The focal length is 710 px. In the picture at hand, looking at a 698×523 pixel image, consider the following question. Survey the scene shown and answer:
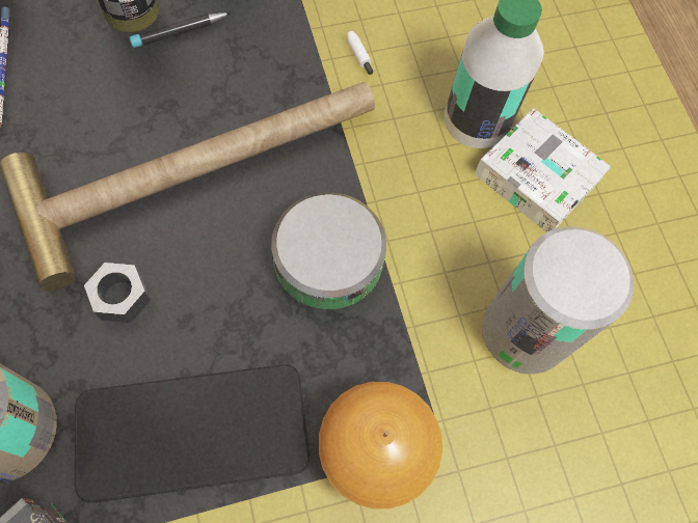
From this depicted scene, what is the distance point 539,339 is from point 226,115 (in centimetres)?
31.8

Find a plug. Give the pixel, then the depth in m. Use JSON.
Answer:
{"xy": [359, 52], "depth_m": 0.615}

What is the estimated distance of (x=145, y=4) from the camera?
0.605 m

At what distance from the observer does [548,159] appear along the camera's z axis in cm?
56.4

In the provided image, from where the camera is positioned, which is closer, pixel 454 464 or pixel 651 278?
pixel 454 464

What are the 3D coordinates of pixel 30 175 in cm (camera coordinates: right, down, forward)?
(-24.5, -6.6, 53.8)

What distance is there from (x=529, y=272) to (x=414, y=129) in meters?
0.219

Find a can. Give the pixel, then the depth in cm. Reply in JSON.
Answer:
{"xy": [557, 299], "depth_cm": 41.5}

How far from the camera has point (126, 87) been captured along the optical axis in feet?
1.972

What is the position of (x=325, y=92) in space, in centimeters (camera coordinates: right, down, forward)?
(-2.0, -14.5, 60.8)

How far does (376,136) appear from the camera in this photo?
59.5cm

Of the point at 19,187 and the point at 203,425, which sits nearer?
the point at 203,425

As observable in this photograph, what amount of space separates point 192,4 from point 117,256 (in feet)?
0.825

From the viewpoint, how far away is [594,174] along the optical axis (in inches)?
22.06

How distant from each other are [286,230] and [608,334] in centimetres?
25.5

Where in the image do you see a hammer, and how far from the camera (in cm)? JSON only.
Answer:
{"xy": [154, 176], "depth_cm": 54.3}

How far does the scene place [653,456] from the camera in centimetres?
50.5

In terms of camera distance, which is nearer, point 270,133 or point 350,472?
point 350,472

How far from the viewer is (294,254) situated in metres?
0.512

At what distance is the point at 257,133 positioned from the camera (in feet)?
1.840
